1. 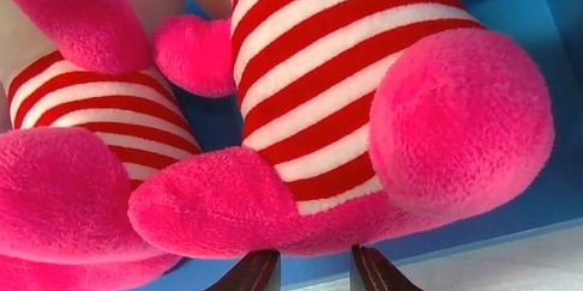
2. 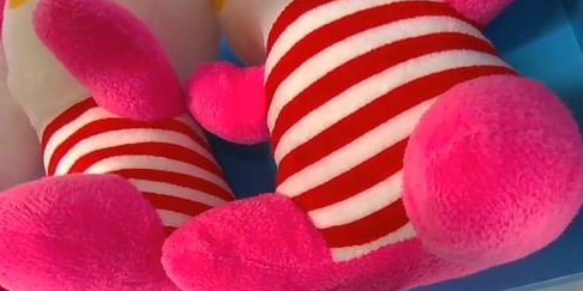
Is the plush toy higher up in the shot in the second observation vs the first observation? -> no
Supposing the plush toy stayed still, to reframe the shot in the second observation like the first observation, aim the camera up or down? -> down
